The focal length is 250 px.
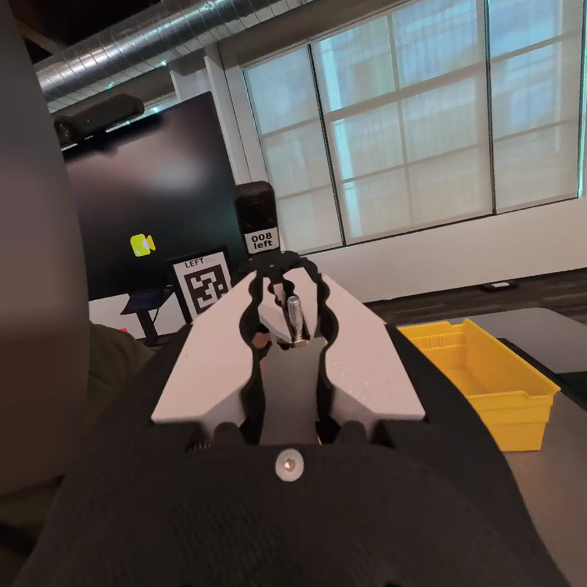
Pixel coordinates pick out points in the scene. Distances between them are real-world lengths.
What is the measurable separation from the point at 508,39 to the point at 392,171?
4.495ft

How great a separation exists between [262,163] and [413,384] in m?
3.08

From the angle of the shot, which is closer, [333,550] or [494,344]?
[333,550]

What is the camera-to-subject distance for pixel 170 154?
1.42 m

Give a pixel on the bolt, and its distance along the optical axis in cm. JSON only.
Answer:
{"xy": [295, 317], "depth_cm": 17.6}

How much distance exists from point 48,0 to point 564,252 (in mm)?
5236

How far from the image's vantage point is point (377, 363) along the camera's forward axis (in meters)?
0.08

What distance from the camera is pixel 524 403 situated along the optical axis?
29.3cm

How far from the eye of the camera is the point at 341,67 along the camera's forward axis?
8.042ft

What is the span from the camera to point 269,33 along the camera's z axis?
7.735ft

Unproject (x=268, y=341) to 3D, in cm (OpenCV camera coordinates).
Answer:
(-3.2, 6.3, 32.2)

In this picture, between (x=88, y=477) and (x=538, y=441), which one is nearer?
(x=88, y=477)

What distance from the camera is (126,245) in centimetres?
164.9

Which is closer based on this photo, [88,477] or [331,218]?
[88,477]

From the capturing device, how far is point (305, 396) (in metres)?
0.53

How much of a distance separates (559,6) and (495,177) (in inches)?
52.86

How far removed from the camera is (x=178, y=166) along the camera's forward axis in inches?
56.37

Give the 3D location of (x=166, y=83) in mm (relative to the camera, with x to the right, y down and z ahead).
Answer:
(-1339, -2223, 2601)
